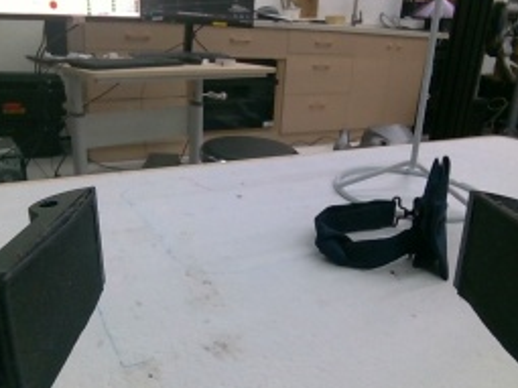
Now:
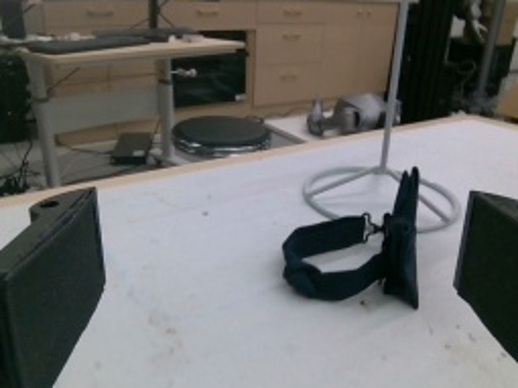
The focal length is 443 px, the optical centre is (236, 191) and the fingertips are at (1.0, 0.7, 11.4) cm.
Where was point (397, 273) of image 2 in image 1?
[428, 245]
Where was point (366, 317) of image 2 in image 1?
[396, 284]
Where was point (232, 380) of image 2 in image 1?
[266, 322]
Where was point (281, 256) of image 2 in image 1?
[312, 229]
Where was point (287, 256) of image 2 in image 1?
[319, 227]
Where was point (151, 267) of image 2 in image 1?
[187, 233]
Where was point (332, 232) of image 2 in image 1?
[362, 213]
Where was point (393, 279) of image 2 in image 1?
[423, 253]
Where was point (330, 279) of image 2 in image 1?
[361, 247]
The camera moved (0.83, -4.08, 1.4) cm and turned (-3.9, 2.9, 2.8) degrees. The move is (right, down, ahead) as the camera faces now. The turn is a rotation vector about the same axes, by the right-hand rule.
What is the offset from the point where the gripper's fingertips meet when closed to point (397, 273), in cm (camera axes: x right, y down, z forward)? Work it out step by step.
In image 1: (428, 245)
Lens distortion: small
With the camera's turn undone = (428, 245) rotated by (3.9, -2.9, -2.8) degrees = (403, 205)
Parallax in y = 205 - 273 = -68 px
Pixels from centre = 205 - 191 = 14 px
Depth = (focal length * move down - pixels from centre * move ahead) / parallax = (443 * (-4.08) - 14 * 1.4) / (-68) = (-1807.44 - 19.6) / (-68) = -1827.04 / (-68) = 26.9 cm
Right of the camera = (x - centre x) * depth / focal length = (397 - 236) * 26.9 / 443 = 9.8 cm
Down from the camera = (y - centre y) * depth / focal length = (273 - 191) * 26.9 / 443 = 5.0 cm
From the fingertips = (right, down, depth) - fingertips = (9.8, 5.0, 26.9) - (1.0, 0.7, 11.4) = (8.8, 4.3, 15.5) cm
Would the fingertips close on that exact spot? no
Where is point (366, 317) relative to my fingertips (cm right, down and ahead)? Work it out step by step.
In image 1: (396, 284)
Lens distortion: small
With the camera's turn undone = (396, 284) rotated by (3.9, -2.9, -2.8) degrees = (373, 245)
Parallax in y = 245 - 317 = -72 px
Pixels from centre = 245 - 191 = 54 px
Depth = (focal length * move down - pixels from centre * move ahead) / parallax = (443 * (-4.08) - 54 * 1.4) / (-72) = (-1807.44 - 75.6) / (-72) = -1883.04 / (-72) = 26.2 cm
Right of the camera = (x - centre x) * depth / focal length = (366 - 236) * 26.2 / 443 = 7.7 cm
Down from the camera = (y - centre y) * depth / focal length = (317 - 191) * 26.2 / 443 = 7.5 cm
From the fingertips = (right, down, depth) - fingertips = (7.7, 7.5, 26.2) - (1.0, 0.7, 11.4) = (6.7, 6.8, 14.8) cm
Would the fingertips close on that exact spot? no
